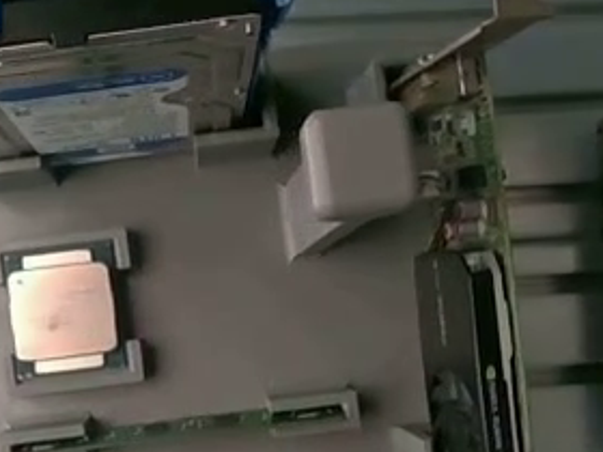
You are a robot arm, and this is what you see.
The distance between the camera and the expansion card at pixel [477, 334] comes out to 29.8 cm.
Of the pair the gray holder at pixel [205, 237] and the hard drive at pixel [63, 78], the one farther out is the gray holder.
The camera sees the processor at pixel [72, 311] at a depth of 34.0 cm.
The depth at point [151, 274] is 35.9 cm.
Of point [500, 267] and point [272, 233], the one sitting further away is point [272, 233].
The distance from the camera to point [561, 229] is 38.7 cm.
